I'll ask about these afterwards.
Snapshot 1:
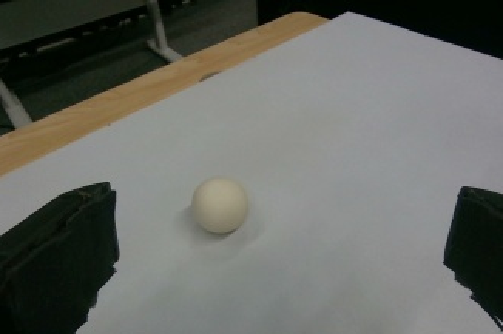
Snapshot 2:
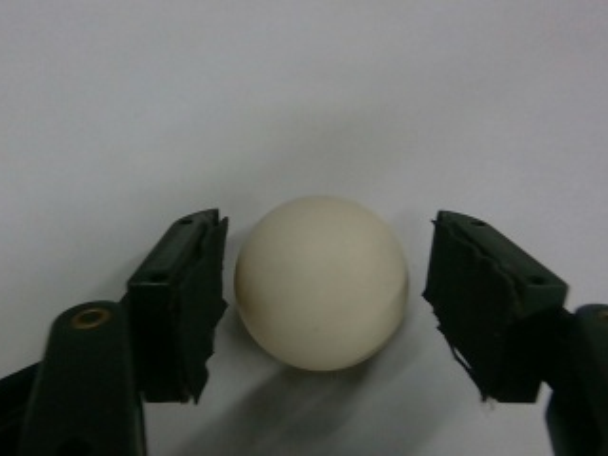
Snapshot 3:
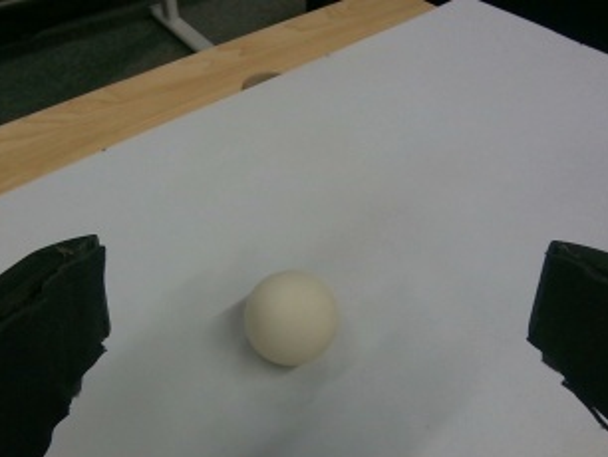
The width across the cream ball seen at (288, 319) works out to 0.04m.
